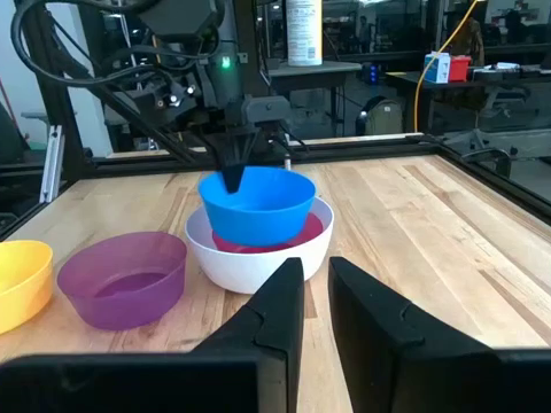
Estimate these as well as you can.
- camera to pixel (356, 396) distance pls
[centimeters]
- About 8.0 centimeters.
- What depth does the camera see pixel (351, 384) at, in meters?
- The camera is 0.083 meters from pixel (351, 384).
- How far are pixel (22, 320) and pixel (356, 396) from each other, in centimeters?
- Around 37.7 centimeters, point to point.
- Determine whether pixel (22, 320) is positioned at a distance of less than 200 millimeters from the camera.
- no
